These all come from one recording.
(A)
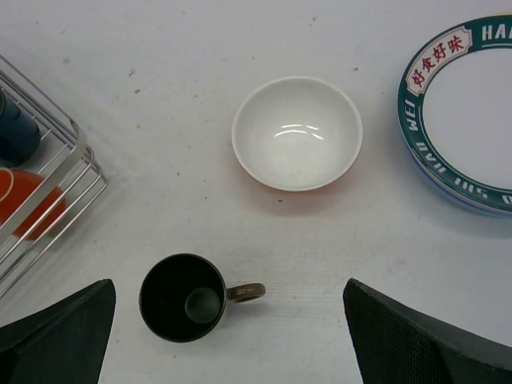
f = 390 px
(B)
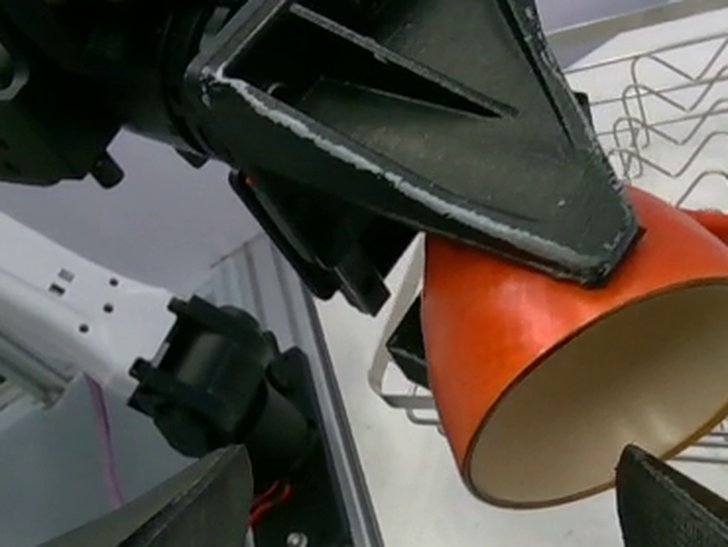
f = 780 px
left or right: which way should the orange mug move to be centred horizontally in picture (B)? left
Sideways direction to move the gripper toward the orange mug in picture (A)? left
